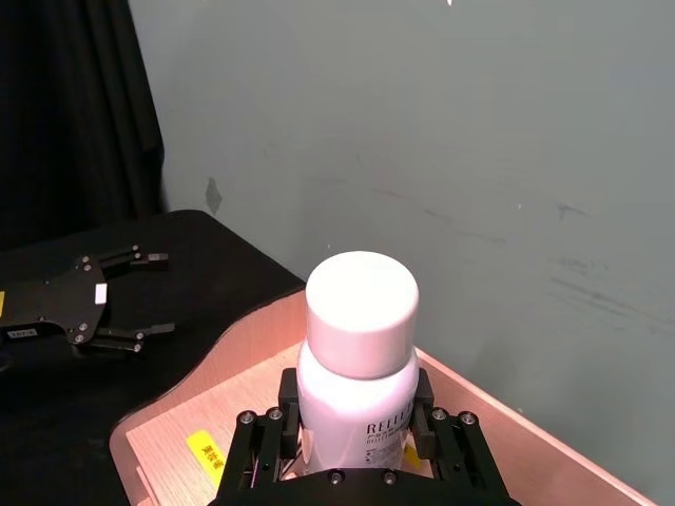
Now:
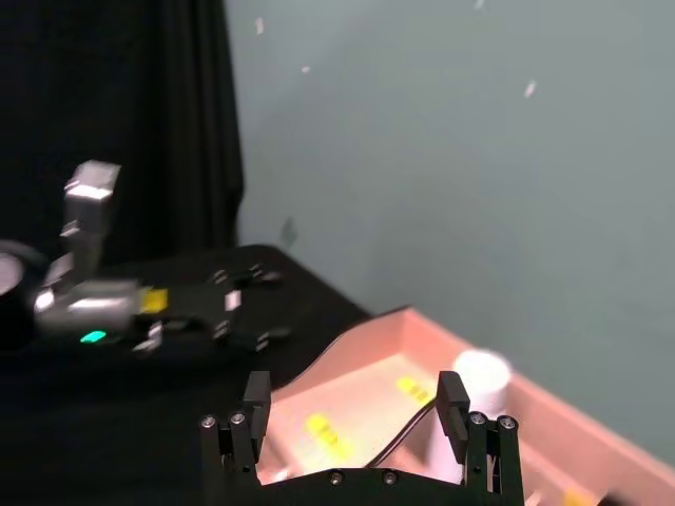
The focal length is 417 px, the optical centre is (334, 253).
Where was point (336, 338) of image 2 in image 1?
[226, 331]
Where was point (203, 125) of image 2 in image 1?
[99, 77]
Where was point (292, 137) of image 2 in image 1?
[199, 83]
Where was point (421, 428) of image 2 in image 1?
hidden
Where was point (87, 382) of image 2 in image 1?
out of view
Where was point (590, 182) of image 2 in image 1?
[521, 112]
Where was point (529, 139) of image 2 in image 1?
[450, 62]
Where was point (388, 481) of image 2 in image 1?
on the gripper
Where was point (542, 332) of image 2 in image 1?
[478, 294]
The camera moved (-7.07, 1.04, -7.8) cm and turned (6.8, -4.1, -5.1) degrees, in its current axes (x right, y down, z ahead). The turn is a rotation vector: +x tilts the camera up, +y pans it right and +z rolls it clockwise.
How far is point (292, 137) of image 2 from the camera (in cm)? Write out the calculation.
In image 1: (199, 83)
Lens distortion: small
Corrected for the turn = (199, 83) rotated by (-6.8, 4.1, 5.1) degrees = (248, 132)
Parallax in x = 248 - 292 = -44 px
Pixels from centre = 248 - 334 = -86 px
Depth = (focal length * move right - pixels from centre * move ahead) / parallax = (417 * (-7.07) - (-86) * (-7.8)) / (-44) = (-2948.19 - 670.8) / (-44) = -3618.99 / (-44) = 82.2 cm
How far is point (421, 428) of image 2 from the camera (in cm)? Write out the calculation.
In image 1: hidden, so can't triangulate
Estimated depth ≈ 31.5 cm
